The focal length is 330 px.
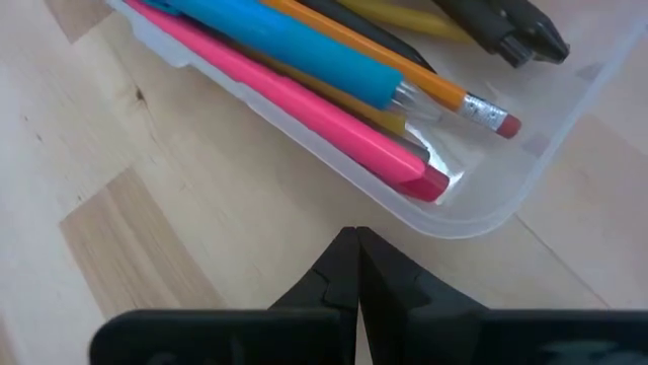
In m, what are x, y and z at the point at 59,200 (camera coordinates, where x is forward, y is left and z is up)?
(0.127, 0.104, -0.005)

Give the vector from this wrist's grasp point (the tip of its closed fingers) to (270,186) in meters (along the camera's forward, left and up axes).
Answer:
(0.004, 0.029, 0.019)

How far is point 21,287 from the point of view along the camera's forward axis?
0.121 m

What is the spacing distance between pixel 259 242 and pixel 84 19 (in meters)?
0.132

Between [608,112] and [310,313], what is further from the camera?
[608,112]

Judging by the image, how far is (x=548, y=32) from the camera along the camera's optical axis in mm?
96

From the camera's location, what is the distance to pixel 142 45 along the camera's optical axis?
0.138 m

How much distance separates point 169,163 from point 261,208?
0.134ft

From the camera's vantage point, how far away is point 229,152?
0.118 meters

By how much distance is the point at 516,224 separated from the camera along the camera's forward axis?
0.098 m

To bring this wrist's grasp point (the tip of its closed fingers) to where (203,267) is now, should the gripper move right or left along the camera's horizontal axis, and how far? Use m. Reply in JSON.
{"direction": "left", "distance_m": 0.052}

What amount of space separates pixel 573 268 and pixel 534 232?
0.014m

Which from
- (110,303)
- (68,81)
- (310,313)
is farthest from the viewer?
(68,81)

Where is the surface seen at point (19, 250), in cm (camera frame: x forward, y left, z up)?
(12.5, 11.7, -2.5)

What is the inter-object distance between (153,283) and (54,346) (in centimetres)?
4.1

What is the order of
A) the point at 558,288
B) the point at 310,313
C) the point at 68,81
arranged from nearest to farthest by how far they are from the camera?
the point at 310,313, the point at 558,288, the point at 68,81

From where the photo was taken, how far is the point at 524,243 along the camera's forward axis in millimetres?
97

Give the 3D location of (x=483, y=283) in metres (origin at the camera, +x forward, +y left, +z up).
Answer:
(0.097, -0.047, -0.029)

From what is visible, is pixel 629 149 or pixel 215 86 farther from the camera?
pixel 215 86

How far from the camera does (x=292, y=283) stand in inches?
4.20

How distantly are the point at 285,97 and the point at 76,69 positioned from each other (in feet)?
0.347

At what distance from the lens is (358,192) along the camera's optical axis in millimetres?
107

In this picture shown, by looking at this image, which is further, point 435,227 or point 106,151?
point 106,151

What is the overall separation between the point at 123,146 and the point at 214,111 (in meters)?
0.040

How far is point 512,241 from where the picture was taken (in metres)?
0.097

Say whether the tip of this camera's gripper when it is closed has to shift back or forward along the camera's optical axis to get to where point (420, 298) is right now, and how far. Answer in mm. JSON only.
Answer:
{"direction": "back", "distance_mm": 47}

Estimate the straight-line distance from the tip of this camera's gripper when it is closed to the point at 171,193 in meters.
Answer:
0.069
